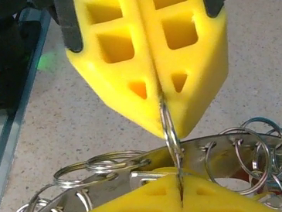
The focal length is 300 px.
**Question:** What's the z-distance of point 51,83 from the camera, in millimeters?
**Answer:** Roughly 427 mm.

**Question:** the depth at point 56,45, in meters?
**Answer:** Its depth is about 0.485 m.

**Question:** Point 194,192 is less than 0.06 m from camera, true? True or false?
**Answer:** false

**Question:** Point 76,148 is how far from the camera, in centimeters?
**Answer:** 35.2 cm from the camera.

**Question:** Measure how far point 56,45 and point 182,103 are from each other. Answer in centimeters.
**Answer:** Somewhere around 43.3 cm.

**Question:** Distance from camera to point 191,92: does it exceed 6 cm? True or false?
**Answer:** true

